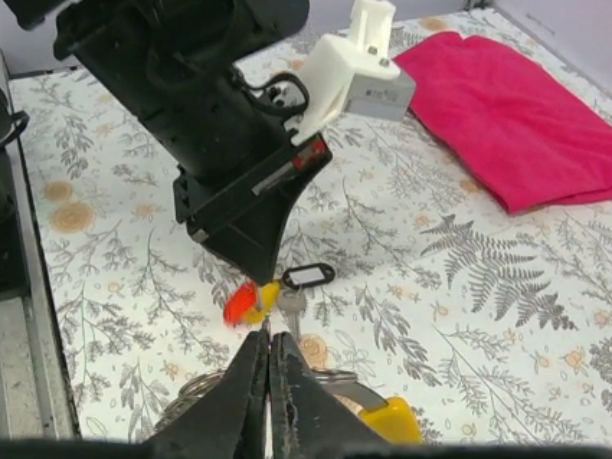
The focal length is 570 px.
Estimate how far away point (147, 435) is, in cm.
39.5
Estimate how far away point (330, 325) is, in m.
0.463
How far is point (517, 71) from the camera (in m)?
0.687
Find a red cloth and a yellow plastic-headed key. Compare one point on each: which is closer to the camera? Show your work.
Red cloth: at (530, 140), depth ≈ 61.5 cm
Yellow plastic-headed key: at (392, 420), depth ≈ 18.2 cm
Compare the depths: 18.2 < 61.5
Answer: yellow plastic-headed key
